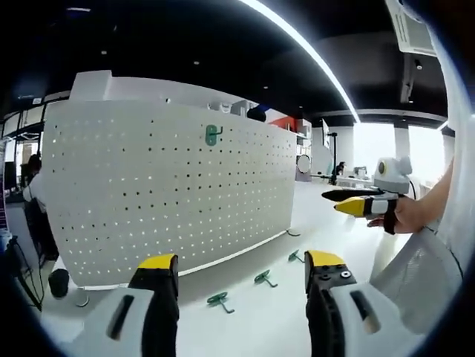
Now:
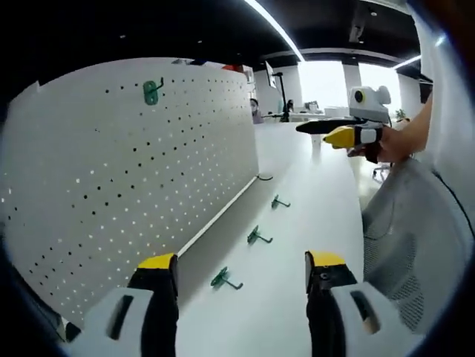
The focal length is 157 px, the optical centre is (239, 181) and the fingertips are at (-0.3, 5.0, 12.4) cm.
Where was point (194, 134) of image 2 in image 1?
[239, 179]
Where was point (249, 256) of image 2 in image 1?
[251, 292]
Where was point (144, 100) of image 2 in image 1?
[204, 140]
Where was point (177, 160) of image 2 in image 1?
[218, 195]
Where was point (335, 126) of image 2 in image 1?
[351, 196]
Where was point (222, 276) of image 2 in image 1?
[220, 299]
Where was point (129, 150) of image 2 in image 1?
[182, 175]
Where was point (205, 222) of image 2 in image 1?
[226, 254]
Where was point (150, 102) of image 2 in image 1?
[209, 142]
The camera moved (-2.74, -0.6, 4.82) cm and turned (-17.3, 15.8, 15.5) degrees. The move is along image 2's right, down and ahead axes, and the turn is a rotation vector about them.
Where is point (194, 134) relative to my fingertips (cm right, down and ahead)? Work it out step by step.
Same point in image 1: (239, 179)
Lens distortion: small
Without the rotation = (239, 179) rotated by (17.3, -15.8, -15.5) degrees = (186, 135)
Parallax in x = 186 - 194 = -8 px, too small to triangulate
Depth by eye ≈ 30.3 cm
Right of the camera ≈ -9.2 cm
Down from the camera ≈ -9.6 cm
From the fingertips = (right, down, depth) - fingertips = (-9.2, -9.6, 30.3) - (-0.3, 5.0, 12.4) = (-8.9, -14.6, 17.9) cm
Is that point where the fingertips would close? no
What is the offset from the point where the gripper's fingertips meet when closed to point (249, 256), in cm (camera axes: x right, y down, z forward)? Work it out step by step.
Same point in image 1: (251, 292)
Lens distortion: too large to triangulate
Depth by eye ≈ 27.6 cm
Right of the camera ≈ 1.7 cm
Down from the camera ≈ 14.1 cm
From the fingertips = (right, down, depth) - fingertips = (1.7, 14.1, 27.6) - (-0.3, 5.0, 12.4) = (2.0, 9.1, 15.2) cm
Is that point where the fingertips would close? no
